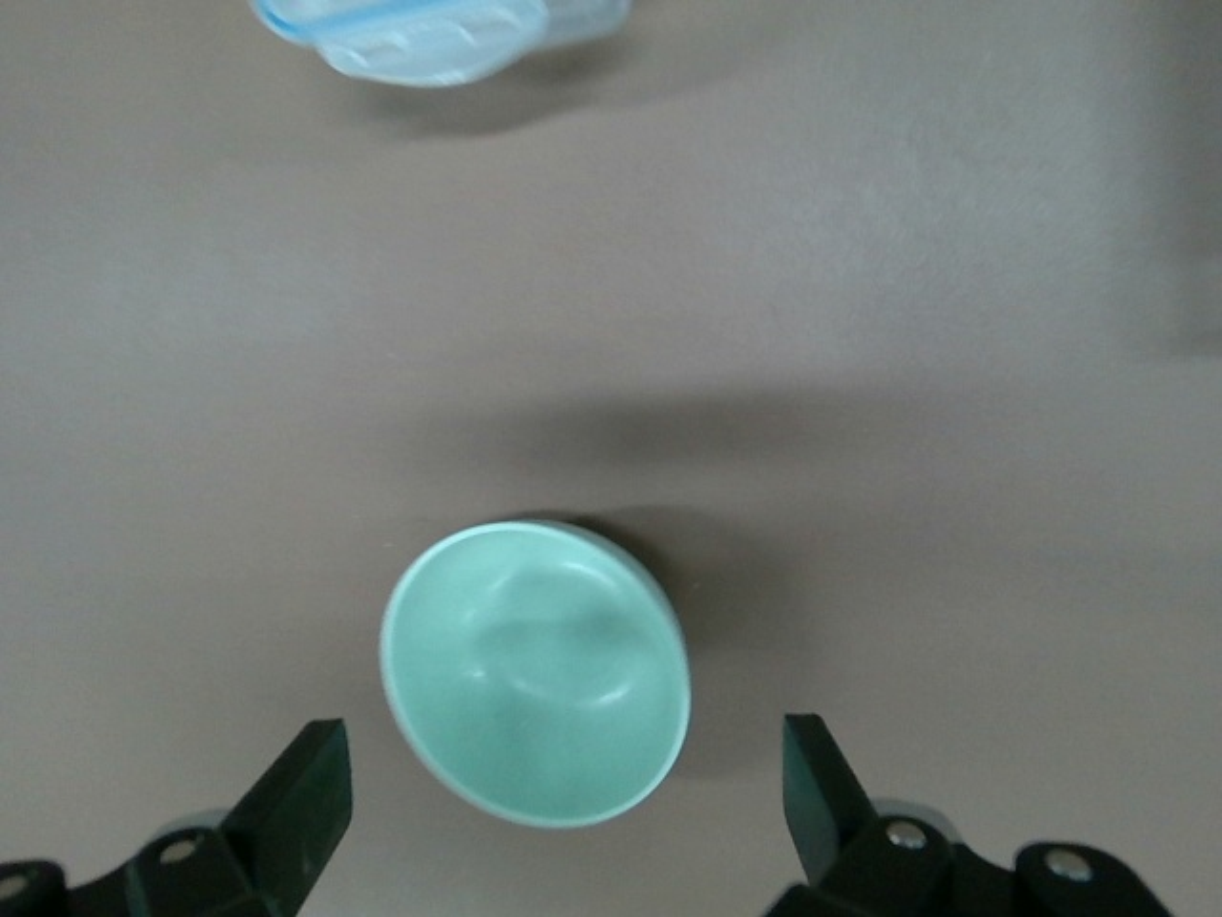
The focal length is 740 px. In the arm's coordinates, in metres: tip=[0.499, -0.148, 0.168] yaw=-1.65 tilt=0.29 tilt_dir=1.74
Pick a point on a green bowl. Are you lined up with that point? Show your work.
Green bowl: at (537, 679)
Going straight down, the gripper lands at: (695, 525)
Offset right in the image ≈ -0.074 m
Offset up in the image ≈ -0.078 m
Image right, in the arm's axes = (cos(yaw), sin(yaw)) = (cos(-1.65), sin(-1.65)) = (-0.079, -0.997)
Image up, in the arm's axes = (-sin(yaw), cos(yaw)) = (0.997, -0.079)
Move = offset right · image right + offset up · image up = -0.074 · (-0.079, -0.997) + (-0.078) · (0.997, -0.079) = (-0.072, 0.080) m
Target = tip + move = (0.499, -0.148) + (-0.072, 0.080) = (0.427, -0.068) m
Distance to move = √((-0.072)² + 0.080²) = 0.108 m
Lined up (within 0.02 m)? 0.108 ≥ 0.02, so no
